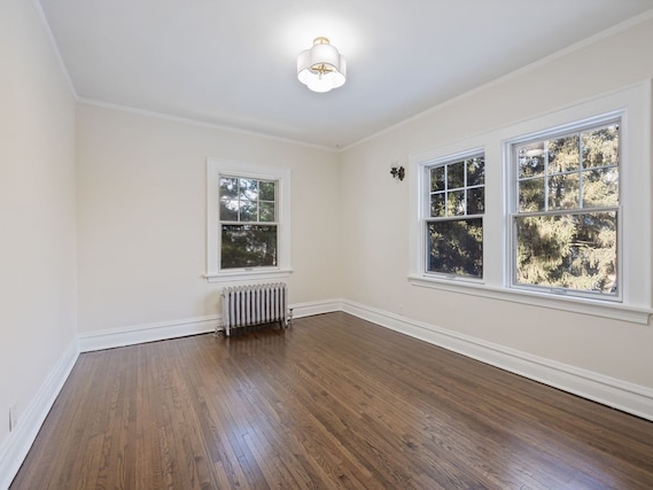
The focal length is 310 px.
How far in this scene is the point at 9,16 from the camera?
1.79 meters

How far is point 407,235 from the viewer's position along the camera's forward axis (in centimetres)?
416

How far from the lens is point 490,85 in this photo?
10.3ft

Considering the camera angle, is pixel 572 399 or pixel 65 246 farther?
pixel 65 246

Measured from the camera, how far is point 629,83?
2238 millimetres

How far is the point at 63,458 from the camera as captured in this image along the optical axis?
74.4 inches

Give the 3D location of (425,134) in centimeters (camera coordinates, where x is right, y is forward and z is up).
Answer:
(125, 390, 139)

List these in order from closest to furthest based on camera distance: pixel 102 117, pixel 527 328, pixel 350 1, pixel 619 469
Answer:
pixel 619 469, pixel 350 1, pixel 527 328, pixel 102 117

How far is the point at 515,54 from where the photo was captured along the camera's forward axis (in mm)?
2664

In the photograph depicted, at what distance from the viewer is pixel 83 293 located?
3.60m

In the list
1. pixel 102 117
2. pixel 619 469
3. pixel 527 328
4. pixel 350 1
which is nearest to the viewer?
pixel 619 469

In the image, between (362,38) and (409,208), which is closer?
(362,38)

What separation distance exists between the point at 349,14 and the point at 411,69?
3.09 ft

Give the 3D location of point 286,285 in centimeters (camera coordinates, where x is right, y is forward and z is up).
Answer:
(-61, 480, -62)

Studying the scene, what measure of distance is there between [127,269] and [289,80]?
290cm

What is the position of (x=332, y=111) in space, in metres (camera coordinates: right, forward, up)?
(0.08, 3.87, 1.65)

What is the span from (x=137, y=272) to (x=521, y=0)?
4.53 m

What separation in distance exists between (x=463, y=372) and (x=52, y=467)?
10.1 feet

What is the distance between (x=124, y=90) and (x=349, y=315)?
13.7 ft

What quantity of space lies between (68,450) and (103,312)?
2.07 m

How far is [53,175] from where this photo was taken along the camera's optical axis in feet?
8.80

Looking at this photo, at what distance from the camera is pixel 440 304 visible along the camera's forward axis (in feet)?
12.2

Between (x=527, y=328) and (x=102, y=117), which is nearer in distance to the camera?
(x=527, y=328)
